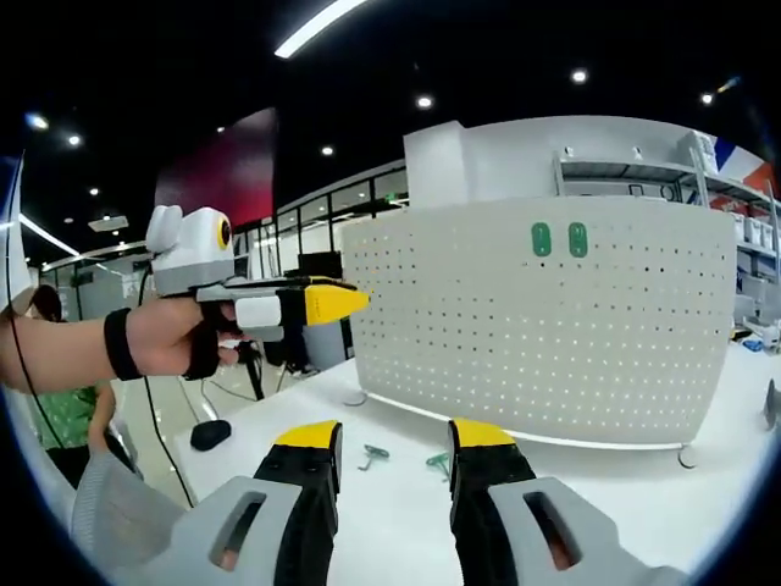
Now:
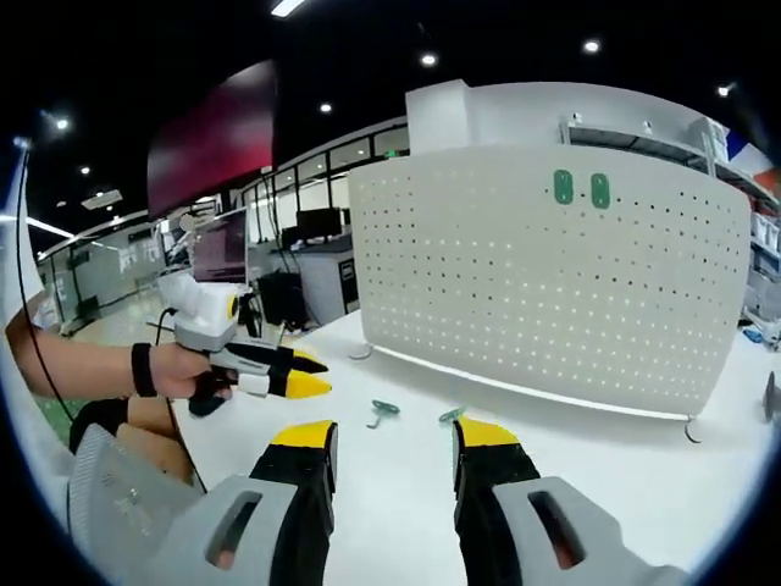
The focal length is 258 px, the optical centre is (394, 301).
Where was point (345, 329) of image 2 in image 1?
[342, 375]
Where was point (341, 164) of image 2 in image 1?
[342, 206]
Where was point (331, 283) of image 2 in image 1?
[331, 328]
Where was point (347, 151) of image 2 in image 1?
[348, 194]
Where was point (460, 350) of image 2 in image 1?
[449, 398]
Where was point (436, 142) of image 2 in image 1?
[433, 185]
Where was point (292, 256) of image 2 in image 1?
hidden
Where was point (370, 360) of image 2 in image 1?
[364, 407]
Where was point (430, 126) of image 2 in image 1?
[427, 168]
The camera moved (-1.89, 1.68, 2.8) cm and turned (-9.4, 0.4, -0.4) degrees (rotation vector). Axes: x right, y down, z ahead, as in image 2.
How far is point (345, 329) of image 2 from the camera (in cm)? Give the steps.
Match in image 1: (342, 375)
Lens distortion: small
Without the rotation = (342, 375) rotated by (9.4, -0.4, 0.4) degrees = (341, 331)
Disparity in x = 341 - 345 = -4 px, too small to triangulate
Estimated depth ≈ 65.6 cm
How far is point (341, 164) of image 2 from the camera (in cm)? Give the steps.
Match in image 1: (342, 206)
Lens distortion: too large to triangulate
Estimated depth ≈ 406.3 cm
